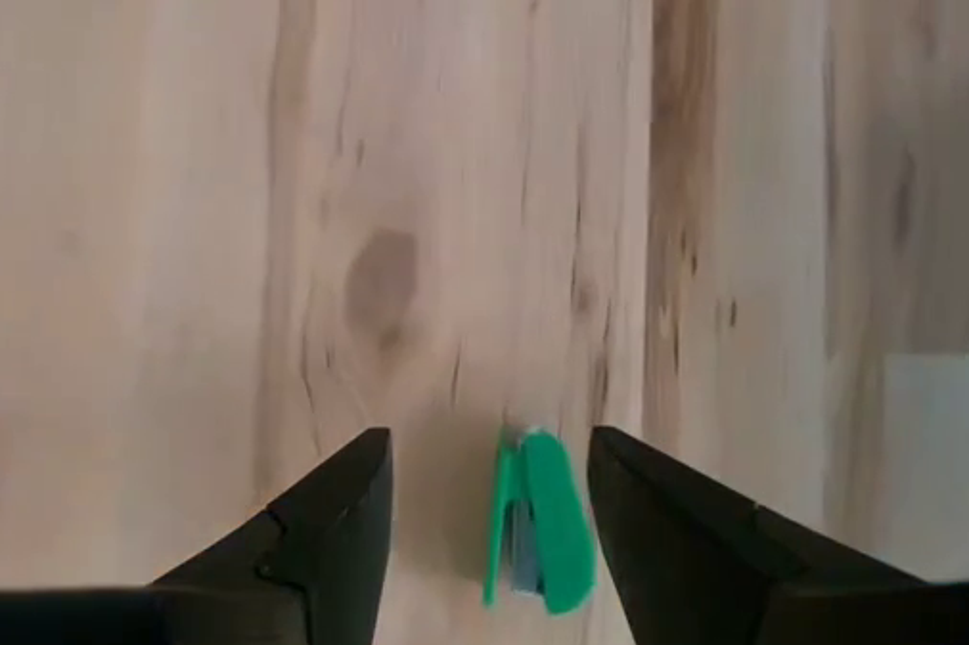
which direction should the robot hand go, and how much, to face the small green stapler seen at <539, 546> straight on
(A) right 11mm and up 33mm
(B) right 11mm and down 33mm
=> B
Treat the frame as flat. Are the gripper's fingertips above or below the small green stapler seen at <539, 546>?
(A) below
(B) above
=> B
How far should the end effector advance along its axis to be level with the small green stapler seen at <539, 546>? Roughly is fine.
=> 15mm
